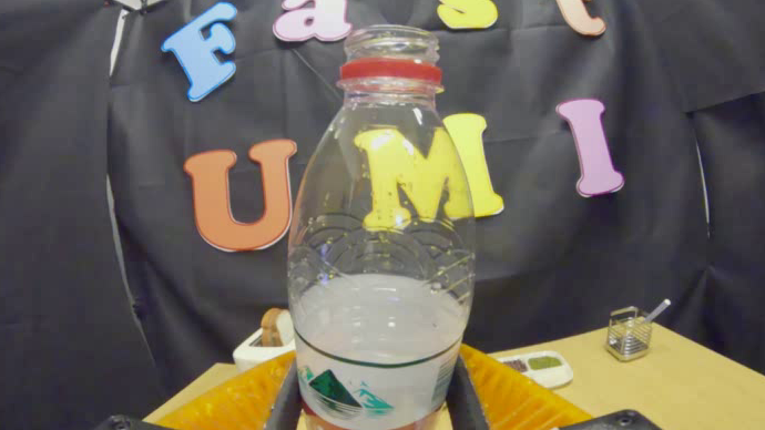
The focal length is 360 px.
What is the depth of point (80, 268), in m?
0.727
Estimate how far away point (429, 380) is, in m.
0.102
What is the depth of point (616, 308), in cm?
82.4
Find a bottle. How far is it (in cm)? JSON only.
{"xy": [383, 219], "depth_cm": 9.4}
